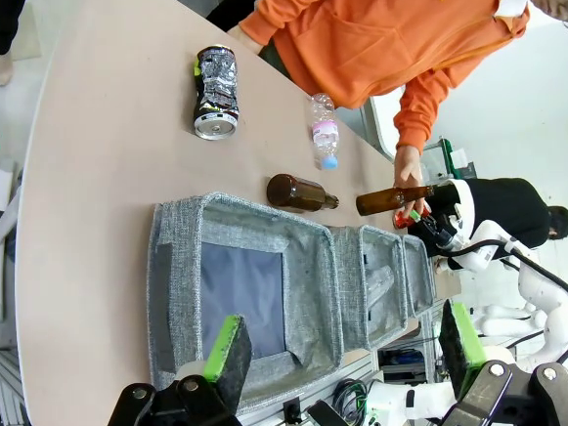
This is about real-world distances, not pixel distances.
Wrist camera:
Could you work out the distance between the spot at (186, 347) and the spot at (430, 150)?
232.2 cm.
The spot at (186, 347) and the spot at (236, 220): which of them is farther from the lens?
The spot at (236, 220).
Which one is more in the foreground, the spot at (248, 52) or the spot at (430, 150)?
The spot at (248, 52).
